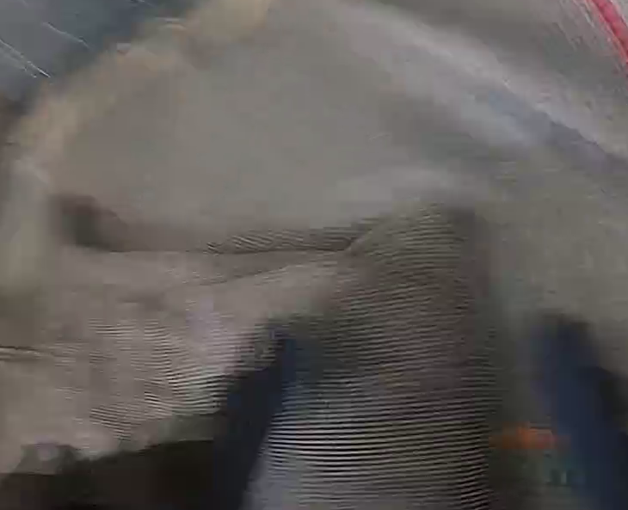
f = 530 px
So how far away from us is the surface at (575,215) in this picture, in cm? Round it. Answer in JSON.
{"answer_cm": 12}
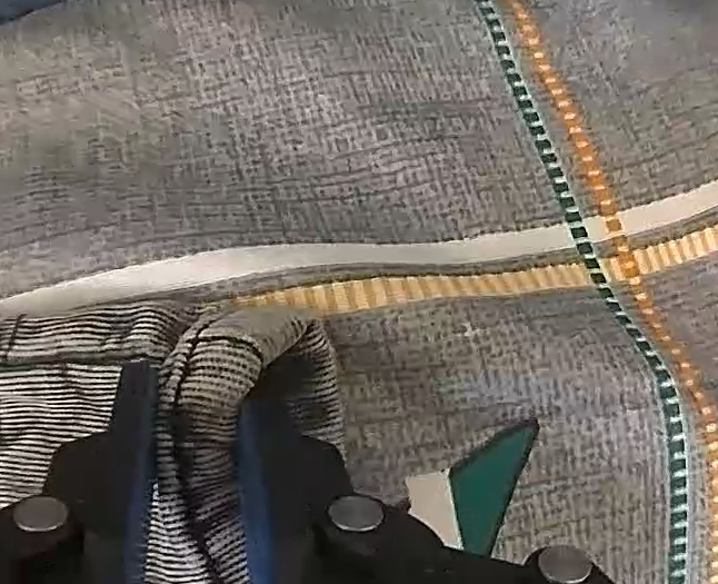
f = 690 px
So how far away from us is the surface at (23,302) in this picture, in cm? Round it. Answer in JSON.
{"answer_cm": 14}
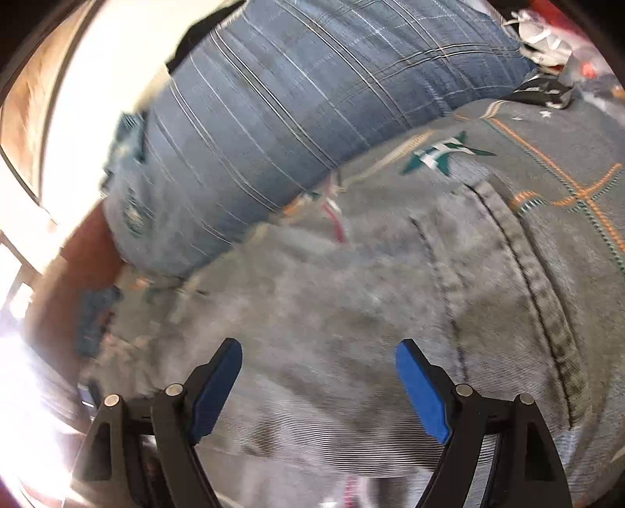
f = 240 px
So how far away from us is the surface at (228,201) in this picture, in cm? Round it. Answer in JSON.
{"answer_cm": 47}
